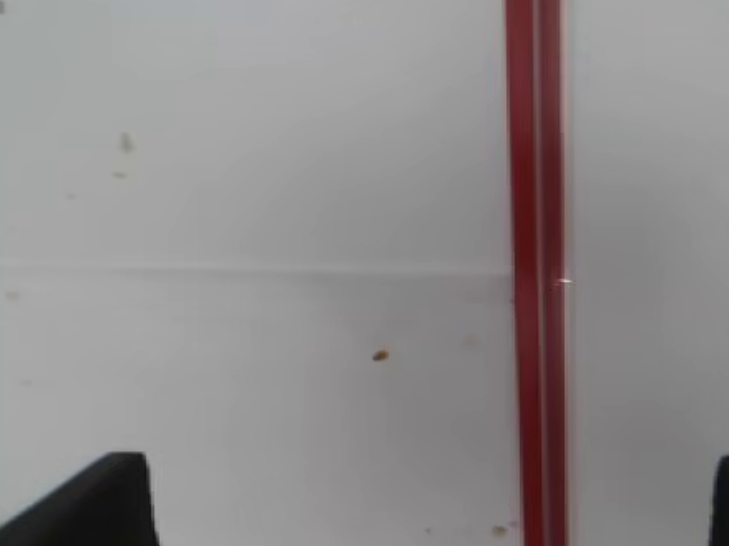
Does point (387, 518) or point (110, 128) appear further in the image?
point (387, 518)

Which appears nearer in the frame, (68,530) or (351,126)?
(68,530)

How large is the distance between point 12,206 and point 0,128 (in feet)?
0.054

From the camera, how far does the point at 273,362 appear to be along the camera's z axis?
0.184 metres

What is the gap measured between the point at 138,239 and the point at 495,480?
96 mm

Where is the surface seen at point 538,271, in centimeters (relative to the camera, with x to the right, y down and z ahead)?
(3.6, 0.0, 16.7)

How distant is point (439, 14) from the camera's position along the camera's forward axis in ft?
0.505

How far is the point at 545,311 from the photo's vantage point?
0.169m

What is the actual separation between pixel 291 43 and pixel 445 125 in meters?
0.034

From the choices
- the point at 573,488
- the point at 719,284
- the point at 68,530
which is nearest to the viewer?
the point at 68,530

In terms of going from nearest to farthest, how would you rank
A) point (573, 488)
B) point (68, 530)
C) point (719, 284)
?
point (68, 530) → point (719, 284) → point (573, 488)

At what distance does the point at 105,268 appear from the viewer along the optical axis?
18.2 centimetres

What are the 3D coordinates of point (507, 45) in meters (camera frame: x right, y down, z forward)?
(0.027, -0.043, 0.154)

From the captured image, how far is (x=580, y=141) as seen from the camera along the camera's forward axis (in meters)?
0.157

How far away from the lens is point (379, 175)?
16.6 centimetres

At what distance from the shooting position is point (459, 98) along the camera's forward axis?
0.158 meters

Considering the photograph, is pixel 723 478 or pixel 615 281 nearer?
pixel 723 478

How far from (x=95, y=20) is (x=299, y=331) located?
0.242ft

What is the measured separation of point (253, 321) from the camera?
0.594 ft

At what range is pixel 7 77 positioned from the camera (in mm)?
172

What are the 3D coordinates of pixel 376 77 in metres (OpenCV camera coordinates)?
(0.002, -0.038, 0.160)

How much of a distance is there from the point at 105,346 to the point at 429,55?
0.318 ft

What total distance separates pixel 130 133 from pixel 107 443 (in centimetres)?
7.5
